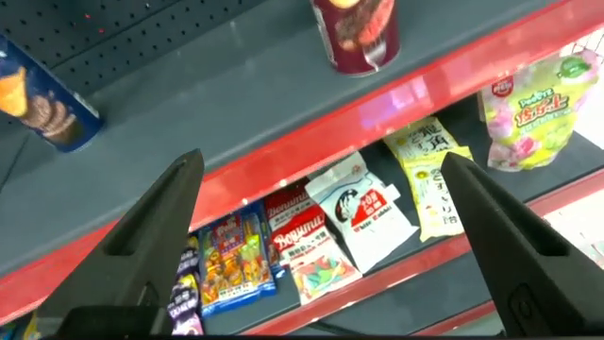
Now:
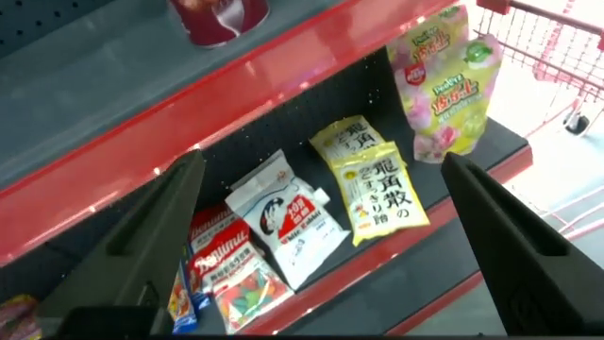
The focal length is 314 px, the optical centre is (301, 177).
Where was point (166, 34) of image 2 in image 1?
[304, 56]
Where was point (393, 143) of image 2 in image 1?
[466, 148]
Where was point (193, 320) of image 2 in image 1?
[272, 287]
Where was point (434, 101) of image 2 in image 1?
[518, 113]
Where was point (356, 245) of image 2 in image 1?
[423, 240]
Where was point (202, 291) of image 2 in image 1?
[279, 264]
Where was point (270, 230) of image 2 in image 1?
[344, 218]
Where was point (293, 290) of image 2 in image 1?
[362, 273]
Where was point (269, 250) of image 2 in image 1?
[341, 236]
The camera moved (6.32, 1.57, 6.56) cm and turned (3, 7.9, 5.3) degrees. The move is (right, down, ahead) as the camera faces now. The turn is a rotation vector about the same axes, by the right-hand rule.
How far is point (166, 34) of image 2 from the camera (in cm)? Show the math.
In image 1: (304, 56)
Lens distortion: small
Corrected for the turn = (304, 56) rotated by (-3, -7.9, -5.3) degrees = (250, 76)
Shift in x = 250 - 166 = 84 px
Pixels from centre = 250 - 301 = -51 px
Depth = (focal length · move right - pixels from centre · move ahead) / shift = (314 · 6.32 - (-51) · 6.56) / 84 = (1984.48 - (-334.56)) / 84 = 2319.04 / 84 = 27.6 cm
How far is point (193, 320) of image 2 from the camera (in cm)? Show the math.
In image 1: (272, 287)
Lens distortion: small
Corrected for the turn = (272, 287) rotated by (-3, -7.9, -5.3) degrees = (238, 313)
Shift in x = 238 - 193 = 45 px
Pixels from centre = 238 - 301 = -63 px
Depth = (focal length · move right - pixels from centre · move ahead) / shift = (314 · 6.32 - (-63) · 6.56) / 45 = (1984.48 - (-413.28)) / 45 = 2397.76 / 45 = 53.3 cm
